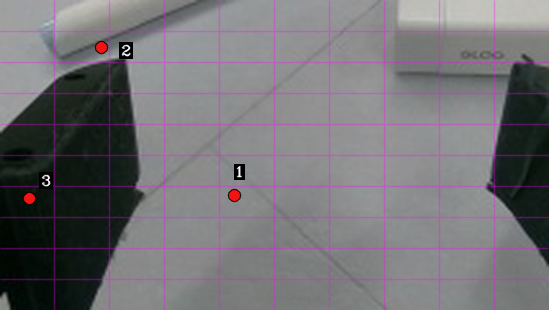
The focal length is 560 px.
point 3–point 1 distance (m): 0.072
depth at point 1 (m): 0.141
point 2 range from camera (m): 0.173
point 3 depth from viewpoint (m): 0.073
